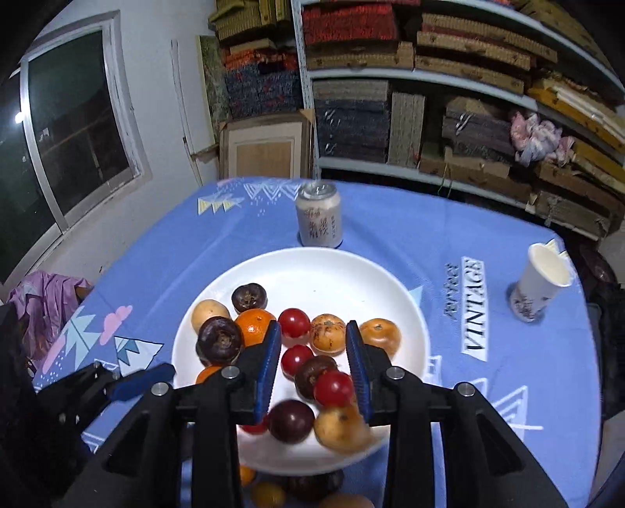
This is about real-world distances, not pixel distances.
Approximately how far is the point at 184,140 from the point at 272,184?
1090 mm

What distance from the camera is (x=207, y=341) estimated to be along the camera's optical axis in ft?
0.60

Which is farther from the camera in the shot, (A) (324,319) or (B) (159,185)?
(B) (159,185)

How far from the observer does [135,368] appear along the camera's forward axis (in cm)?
23.0

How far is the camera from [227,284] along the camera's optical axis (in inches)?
11.33

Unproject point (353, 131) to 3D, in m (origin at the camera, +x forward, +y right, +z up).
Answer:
(1.107, 0.207, 0.711)

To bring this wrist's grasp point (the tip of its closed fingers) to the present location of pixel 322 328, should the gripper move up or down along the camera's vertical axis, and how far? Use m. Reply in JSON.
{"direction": "down", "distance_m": 0.021}

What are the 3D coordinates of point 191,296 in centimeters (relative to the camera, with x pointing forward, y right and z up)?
(31.6, -17.8, -4.3)

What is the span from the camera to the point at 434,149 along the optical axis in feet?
3.53

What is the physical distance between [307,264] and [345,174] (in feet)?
3.75

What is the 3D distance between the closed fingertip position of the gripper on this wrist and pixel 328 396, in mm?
69

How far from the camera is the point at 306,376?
7.11 inches

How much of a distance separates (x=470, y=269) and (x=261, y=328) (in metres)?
0.29

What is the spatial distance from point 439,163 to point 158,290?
122.3 cm

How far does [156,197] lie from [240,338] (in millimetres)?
1359

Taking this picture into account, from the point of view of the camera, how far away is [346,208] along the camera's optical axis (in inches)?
17.12

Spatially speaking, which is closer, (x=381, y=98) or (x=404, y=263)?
(x=404, y=263)

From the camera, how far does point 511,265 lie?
292mm

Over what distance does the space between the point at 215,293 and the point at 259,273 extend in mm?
62

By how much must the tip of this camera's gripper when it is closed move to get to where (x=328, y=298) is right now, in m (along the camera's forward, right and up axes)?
(0.157, 0.016, -0.001)

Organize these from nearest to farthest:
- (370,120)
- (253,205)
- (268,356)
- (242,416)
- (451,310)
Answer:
(242,416) → (268,356) → (451,310) → (253,205) → (370,120)

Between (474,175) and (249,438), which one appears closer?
(249,438)

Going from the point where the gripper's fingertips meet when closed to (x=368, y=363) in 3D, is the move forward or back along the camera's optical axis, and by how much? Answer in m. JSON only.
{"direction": "back", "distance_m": 0.042}

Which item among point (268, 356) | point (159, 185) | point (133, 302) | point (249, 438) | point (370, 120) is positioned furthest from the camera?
point (159, 185)

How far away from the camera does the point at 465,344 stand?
221 millimetres

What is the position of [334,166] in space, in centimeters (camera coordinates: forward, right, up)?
(126.7, 11.6, 56.7)

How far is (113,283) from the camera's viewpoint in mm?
352
